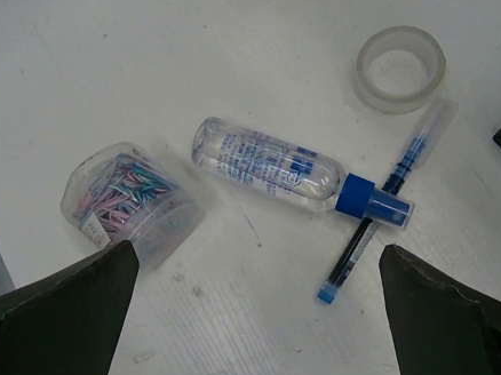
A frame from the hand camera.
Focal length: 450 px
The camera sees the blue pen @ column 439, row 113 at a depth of twenty-seven centimetres.
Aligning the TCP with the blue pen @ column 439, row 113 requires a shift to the right.
